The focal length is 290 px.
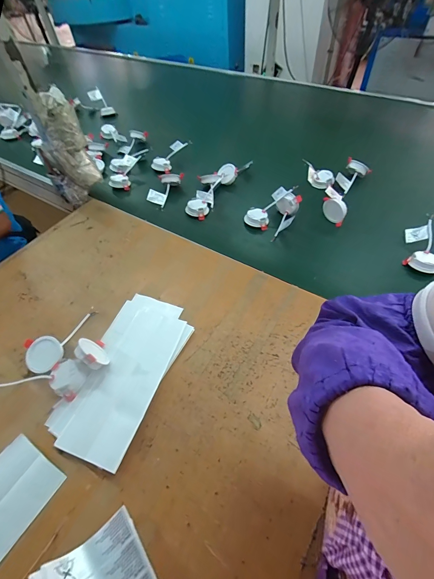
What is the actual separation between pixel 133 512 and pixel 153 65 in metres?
2.783

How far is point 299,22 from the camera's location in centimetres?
198.7

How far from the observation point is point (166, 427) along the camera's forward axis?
1.722 feet

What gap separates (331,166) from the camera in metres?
2.051

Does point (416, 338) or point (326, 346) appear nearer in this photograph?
point (326, 346)

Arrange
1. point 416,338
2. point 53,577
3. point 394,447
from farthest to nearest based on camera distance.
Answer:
point 53,577
point 416,338
point 394,447

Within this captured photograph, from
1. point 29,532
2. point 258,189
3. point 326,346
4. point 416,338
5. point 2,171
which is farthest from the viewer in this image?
point 2,171

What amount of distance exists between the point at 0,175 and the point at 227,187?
3.192ft

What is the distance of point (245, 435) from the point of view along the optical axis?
51.0 centimetres

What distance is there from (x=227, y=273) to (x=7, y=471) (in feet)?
1.849

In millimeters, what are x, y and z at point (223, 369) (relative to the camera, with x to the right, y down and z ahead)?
(13, 159, 585)

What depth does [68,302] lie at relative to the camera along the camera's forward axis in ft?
2.320

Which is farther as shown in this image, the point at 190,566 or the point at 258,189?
the point at 258,189

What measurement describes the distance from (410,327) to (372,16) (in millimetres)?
2702

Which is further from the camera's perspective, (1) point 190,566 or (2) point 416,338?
(1) point 190,566

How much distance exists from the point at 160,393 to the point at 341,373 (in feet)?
1.520

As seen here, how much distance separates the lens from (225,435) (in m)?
0.513

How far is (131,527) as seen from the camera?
0.426 m

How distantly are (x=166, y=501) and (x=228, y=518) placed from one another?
98 mm

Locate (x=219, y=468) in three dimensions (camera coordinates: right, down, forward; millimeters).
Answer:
(5, 295, 483)

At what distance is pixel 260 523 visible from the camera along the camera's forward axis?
1.432ft

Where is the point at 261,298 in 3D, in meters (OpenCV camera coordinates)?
(0.103, 0.021, 0.675)

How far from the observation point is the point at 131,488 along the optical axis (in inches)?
18.60
